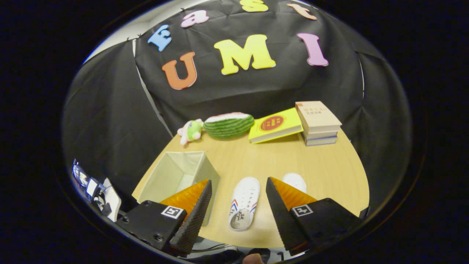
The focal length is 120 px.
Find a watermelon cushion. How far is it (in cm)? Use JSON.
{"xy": [228, 124], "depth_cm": 62.2}
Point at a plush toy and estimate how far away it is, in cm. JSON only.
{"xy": [190, 131], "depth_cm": 71.2}
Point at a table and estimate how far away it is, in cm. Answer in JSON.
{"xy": [256, 161], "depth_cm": 51.8}
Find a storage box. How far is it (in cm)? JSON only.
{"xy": [179, 174], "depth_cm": 48.1}
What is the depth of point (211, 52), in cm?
63.5
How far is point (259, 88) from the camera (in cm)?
73.9
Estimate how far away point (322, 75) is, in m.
0.574
